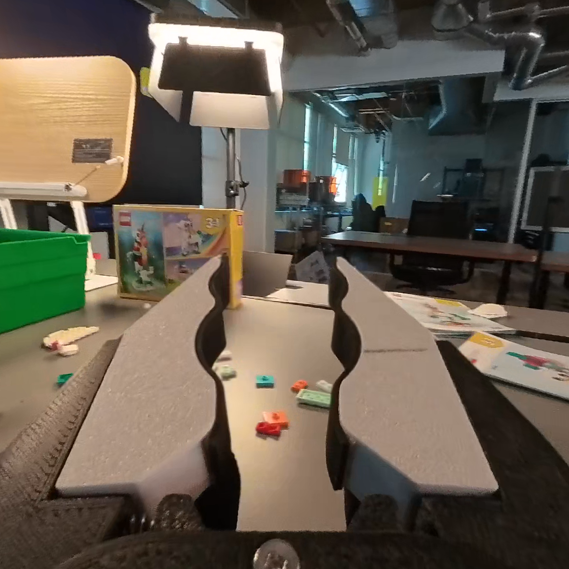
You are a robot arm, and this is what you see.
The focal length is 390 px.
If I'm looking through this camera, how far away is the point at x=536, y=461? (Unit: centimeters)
I'd estimate 6.6 centimeters.

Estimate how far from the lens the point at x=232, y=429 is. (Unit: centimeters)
The depth is 27.0 centimeters.

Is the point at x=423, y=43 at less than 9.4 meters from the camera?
Yes

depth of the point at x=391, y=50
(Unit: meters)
Estimated at 4.776 meters.

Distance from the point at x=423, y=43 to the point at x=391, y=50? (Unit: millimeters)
roughly 361 millimeters

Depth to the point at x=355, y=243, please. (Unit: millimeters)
2482 millimeters, roughly.

